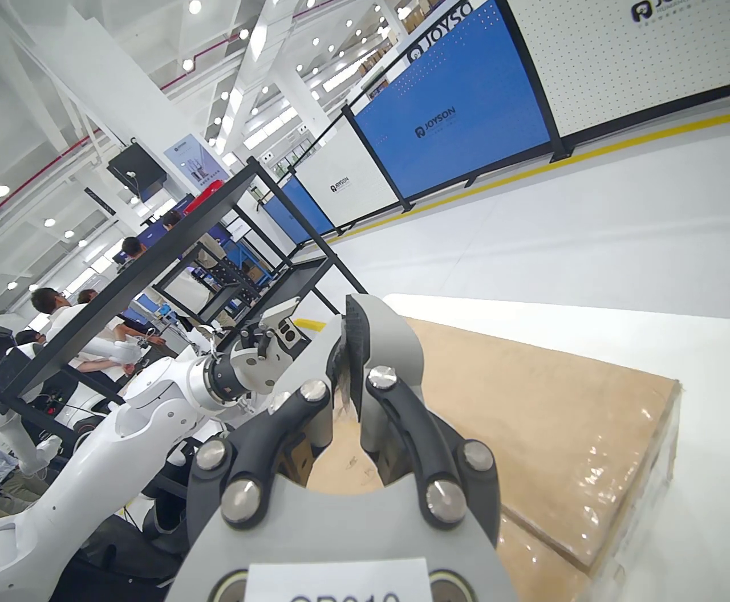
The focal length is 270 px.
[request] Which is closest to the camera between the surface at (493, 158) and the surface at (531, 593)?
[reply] The surface at (531, 593)
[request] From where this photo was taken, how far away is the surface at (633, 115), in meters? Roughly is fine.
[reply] 1.3 meters
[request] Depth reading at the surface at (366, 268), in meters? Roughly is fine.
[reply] 2.2 meters
